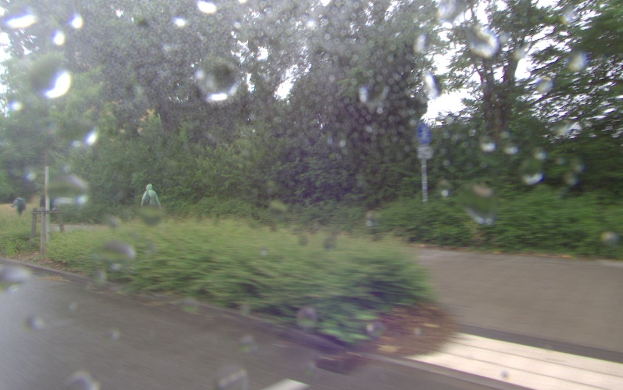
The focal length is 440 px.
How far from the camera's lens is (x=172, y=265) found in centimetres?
651

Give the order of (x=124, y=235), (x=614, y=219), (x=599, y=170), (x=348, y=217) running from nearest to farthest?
(x=124, y=235) → (x=614, y=219) → (x=599, y=170) → (x=348, y=217)

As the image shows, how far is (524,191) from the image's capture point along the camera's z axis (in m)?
10.9

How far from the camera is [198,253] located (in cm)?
651

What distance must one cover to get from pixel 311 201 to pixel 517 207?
7.60 metres

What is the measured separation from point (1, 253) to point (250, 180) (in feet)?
24.6

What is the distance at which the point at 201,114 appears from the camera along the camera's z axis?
3006 cm

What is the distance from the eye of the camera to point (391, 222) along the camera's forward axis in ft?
37.4

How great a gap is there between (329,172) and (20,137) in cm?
844

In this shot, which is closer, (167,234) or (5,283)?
(167,234)

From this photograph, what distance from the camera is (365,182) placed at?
1435 centimetres

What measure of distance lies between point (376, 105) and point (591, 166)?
7.25 metres

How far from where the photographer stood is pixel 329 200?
1392 cm

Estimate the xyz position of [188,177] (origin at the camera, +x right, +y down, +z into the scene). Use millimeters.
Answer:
(-5098, -726, 18427)

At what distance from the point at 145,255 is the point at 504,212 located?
25.0 ft

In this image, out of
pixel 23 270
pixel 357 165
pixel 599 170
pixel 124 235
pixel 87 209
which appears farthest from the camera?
pixel 87 209

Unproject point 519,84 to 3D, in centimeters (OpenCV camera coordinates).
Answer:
(588, -302, 1234)

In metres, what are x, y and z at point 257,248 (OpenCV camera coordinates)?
(-0.72, 0.70, 5.98)

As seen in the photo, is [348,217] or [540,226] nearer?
[540,226]

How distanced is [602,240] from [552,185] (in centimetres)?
261

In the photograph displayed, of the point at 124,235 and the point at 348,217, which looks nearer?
the point at 124,235

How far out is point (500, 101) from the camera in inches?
544

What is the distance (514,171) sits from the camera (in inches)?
432
